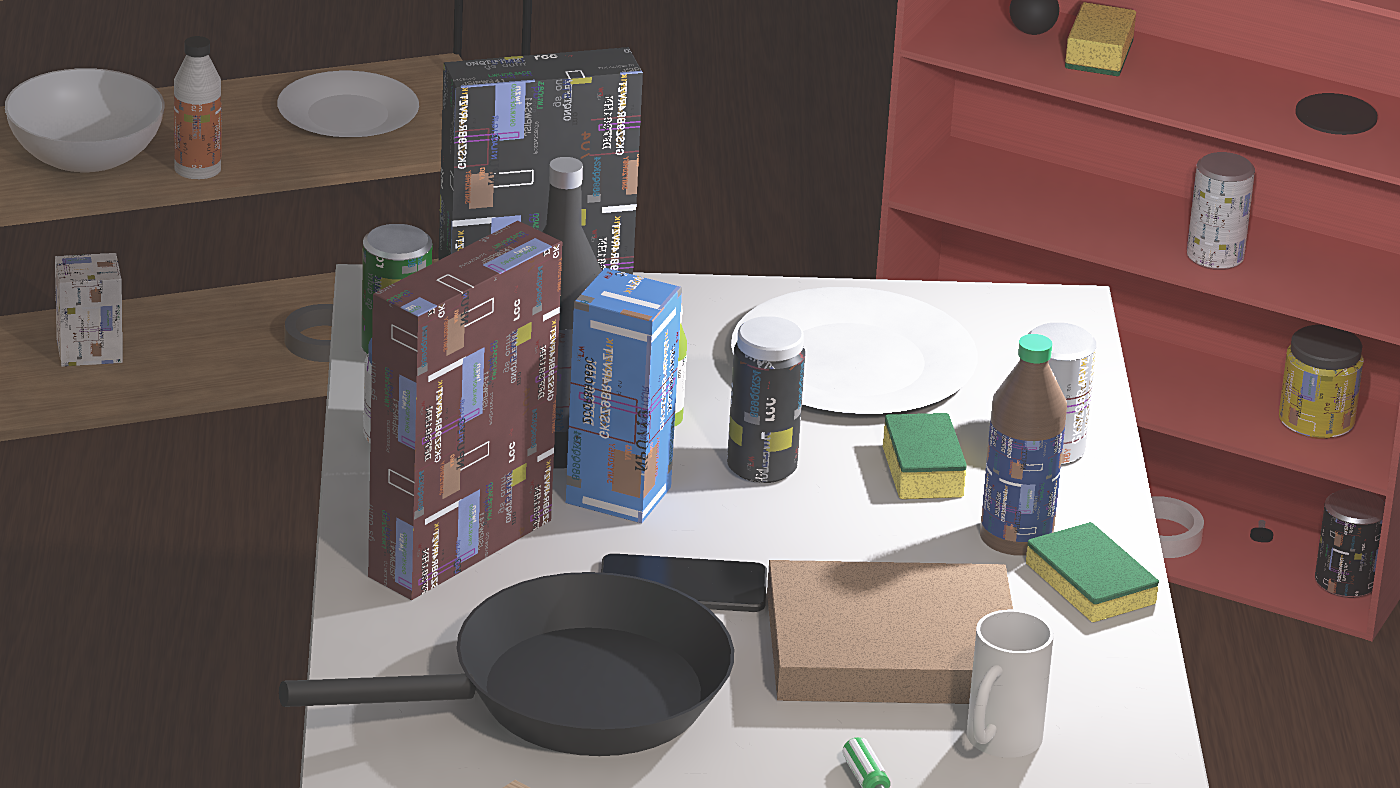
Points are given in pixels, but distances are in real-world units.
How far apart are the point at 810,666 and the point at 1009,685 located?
185mm

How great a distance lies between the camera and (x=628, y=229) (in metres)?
4.718

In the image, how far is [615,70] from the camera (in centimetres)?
463.2

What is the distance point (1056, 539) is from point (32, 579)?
1635 mm

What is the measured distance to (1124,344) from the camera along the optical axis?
583.3cm

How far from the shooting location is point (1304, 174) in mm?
5656

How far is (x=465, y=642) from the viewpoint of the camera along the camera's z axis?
423.5cm

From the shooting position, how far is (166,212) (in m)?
6.408

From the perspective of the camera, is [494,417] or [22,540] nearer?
[494,417]

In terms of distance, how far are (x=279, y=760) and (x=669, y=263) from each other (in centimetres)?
121.1

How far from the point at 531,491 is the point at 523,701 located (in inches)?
10.85

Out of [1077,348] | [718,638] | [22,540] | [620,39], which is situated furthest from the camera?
[620,39]

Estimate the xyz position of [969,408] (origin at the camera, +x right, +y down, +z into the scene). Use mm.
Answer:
(258, 14, 4684)

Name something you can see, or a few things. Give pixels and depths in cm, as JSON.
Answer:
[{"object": "mug", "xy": [1009, 683], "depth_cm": 415.6}, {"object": "box", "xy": [623, 394], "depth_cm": 442.0}]

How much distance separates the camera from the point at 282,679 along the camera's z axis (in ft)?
18.081

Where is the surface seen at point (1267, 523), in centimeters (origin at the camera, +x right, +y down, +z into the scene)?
(68.1, 15.5, 587.8)

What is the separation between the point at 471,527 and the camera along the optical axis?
438.3cm

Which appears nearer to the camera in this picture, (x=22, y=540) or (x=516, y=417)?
(x=516, y=417)
